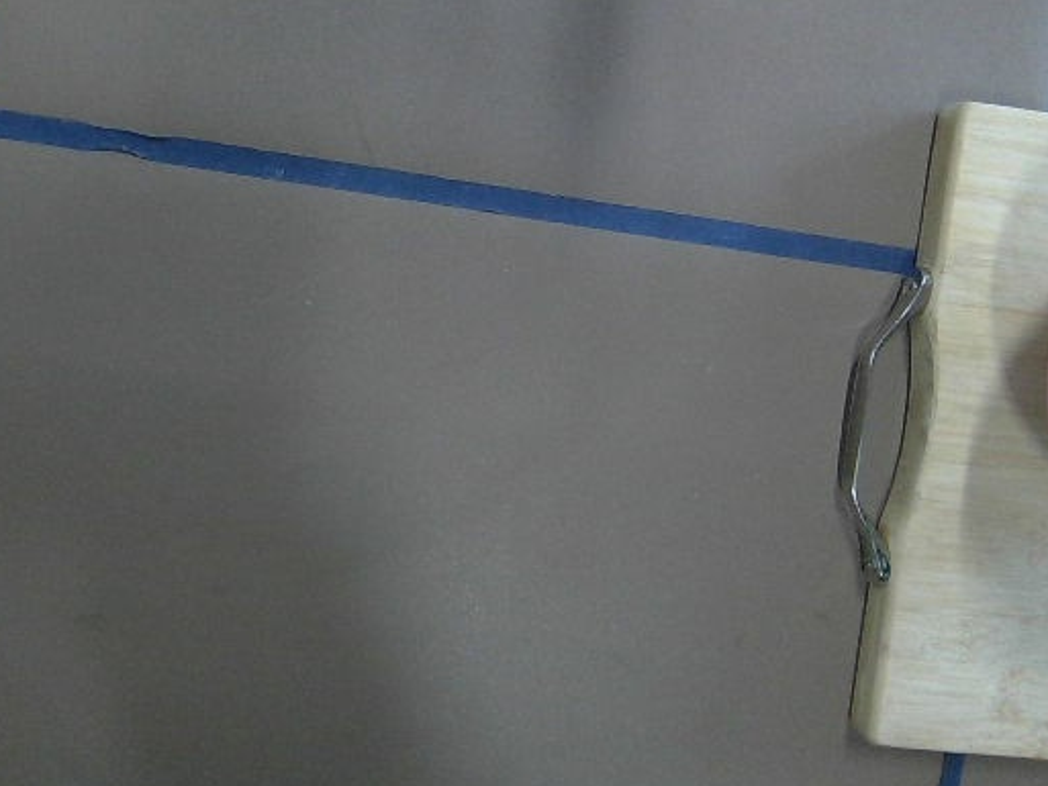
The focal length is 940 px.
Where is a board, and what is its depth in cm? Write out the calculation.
Location: (989, 635)
Opposite edges: (983, 751), (1037, 112)
Size in the image = √((1037 - 983)² + (751 - 112)²) = 641 px
Real size ≈ 23.7 cm
Depth = focal length × real size / size in the image = 940 × 23.7 / 641 = 34.8 cm
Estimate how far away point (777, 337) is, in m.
0.353
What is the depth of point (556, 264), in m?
0.346
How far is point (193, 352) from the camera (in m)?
0.337
